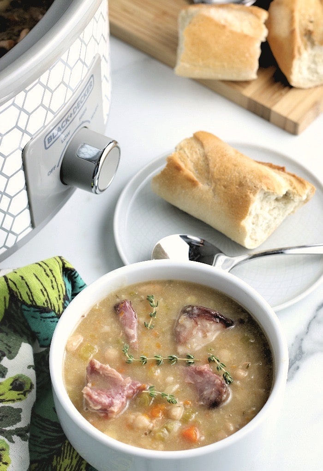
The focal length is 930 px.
How far is the baguette piece at x=229, y=189 from me, looking through this camera?
(A) 125 centimetres (B) 63 centimetres (C) 249 centimetres (D) 32 centimetres
-> B
Does the spot at x=31, y=291 lie beyond 80 centimetres of the camera?
(A) Yes (B) No
-> B
what depth is the piece of ham with bone at x=108, y=389 at
(A) 48 centimetres (B) 14 centimetres (C) 26 centimetres
-> A
The fresh thyme sprig at x=158, y=358 and the spot at x=148, y=183: which is further from the camera?
(A) the fresh thyme sprig at x=158, y=358 (B) the spot at x=148, y=183
-> B
does the camera sit more than 120 centimetres from the spot at x=9, y=204
(A) No (B) Yes
-> A
how far away is the spot at x=32, y=4 from the camera in this shot
(A) 141 centimetres (B) 91 centimetres (C) 59 centimetres
-> C
Tell me how far it is between the fresh thyme sprig at x=158, y=358 and the piece of ham with bone at x=108, y=389.
(A) 3 centimetres (B) 8 centimetres (C) 2 centimetres (D) 5 centimetres
-> A
